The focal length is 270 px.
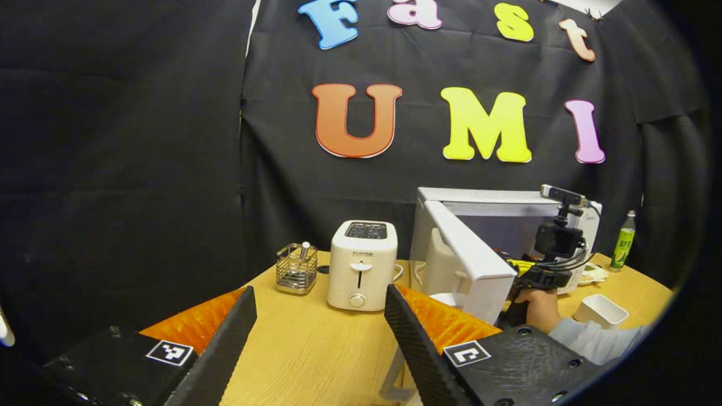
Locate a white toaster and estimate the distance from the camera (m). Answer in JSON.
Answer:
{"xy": [363, 264], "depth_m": 0.440}

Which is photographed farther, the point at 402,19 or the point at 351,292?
the point at 402,19

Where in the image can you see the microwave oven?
(504, 223)

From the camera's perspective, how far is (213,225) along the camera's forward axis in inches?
32.03

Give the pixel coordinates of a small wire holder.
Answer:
[296,268]

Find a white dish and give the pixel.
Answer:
(600, 309)

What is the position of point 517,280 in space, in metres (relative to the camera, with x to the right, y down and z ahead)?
(0.253, 0.146, 0.351)

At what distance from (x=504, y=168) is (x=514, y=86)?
370mm

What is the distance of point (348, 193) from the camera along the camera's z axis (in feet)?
2.913

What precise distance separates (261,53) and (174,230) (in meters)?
0.839

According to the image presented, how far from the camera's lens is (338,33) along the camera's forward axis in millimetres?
829

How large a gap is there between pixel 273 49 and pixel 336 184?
680mm

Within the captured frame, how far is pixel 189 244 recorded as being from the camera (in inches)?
28.64

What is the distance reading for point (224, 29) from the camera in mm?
679

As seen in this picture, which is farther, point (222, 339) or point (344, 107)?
point (344, 107)

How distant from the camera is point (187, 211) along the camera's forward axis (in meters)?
0.712

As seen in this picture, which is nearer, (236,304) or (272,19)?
(236,304)

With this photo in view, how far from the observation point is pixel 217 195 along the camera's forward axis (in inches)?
32.05

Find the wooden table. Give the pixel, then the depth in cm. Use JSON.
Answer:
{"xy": [315, 371], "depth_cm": 29.0}

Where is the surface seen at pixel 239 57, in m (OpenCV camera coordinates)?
(-0.459, -0.636, 0.782)

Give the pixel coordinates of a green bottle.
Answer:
(623, 239)

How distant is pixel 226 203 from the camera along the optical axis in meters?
0.856

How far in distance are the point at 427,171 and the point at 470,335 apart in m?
0.811
